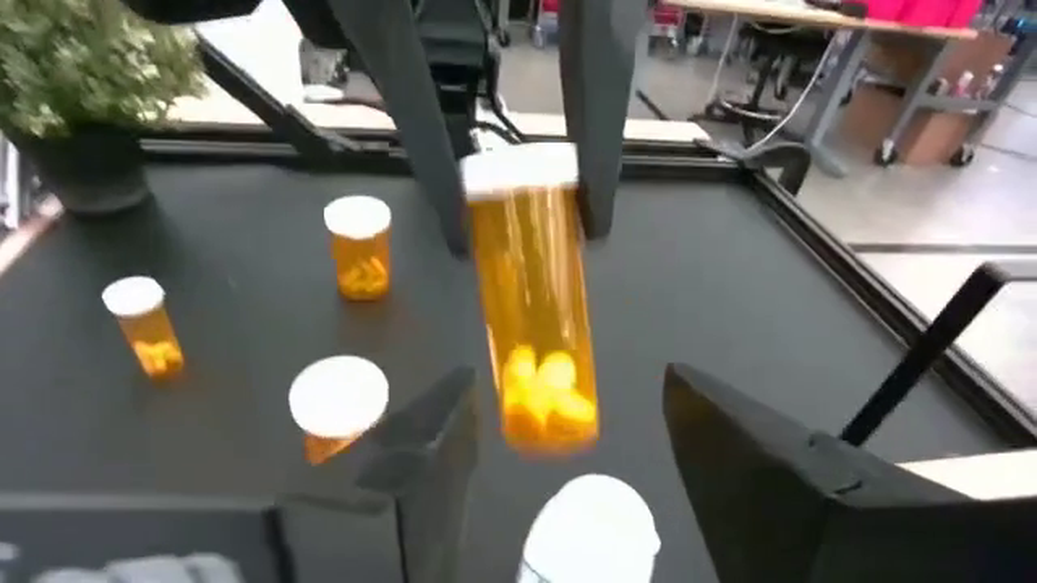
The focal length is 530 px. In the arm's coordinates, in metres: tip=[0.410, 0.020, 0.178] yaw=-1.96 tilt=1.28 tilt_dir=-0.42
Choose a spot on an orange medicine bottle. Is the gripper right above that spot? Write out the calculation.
Orange medicine bottle: pixel (535, 324)
Going straight down, the gripper lands at: (569, 394)
Gap right in the image ≈ -0.008 m
Gap up in the image ≈ 0.010 m
Image right, in the arm's axes = (cos(yaw), sin(yaw)) = (cos(-1.96), sin(-1.96)) = (-0.379, -0.925)
Image up, in the arm's axes = (-sin(yaw), cos(yaw)) = (0.925, -0.379)
Move = gap right × image right + gap up × image up = -0.008 × (-0.379, -0.925) + 0.010 × (0.925, -0.379) = (0.012, 0.004) m
Goal = tip + move = (0.410, 0.020) + (0.012, 0.004) = (0.422, 0.024) m
Distance to move = √(0.012² + 0.004²) = 0.013 m
Lined up (within 0.02 m)? 0.013 < 0.02, so yes
